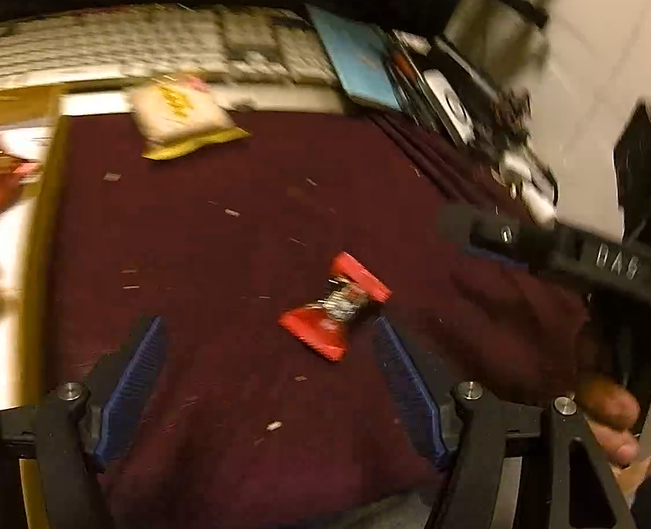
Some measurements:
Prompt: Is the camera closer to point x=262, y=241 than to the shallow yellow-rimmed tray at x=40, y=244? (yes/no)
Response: no

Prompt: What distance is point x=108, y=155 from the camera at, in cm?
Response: 22.7 centimeters from the camera.

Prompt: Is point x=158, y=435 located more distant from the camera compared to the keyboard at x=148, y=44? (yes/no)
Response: no

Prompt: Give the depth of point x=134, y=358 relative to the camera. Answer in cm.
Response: Point x=134, y=358 sits about 8.1 centimeters away.

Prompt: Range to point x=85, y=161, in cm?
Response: It's roughly 21.6 centimeters from the lens.

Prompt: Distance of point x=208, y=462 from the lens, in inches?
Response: Roughly 5.7 inches from the viewpoint.

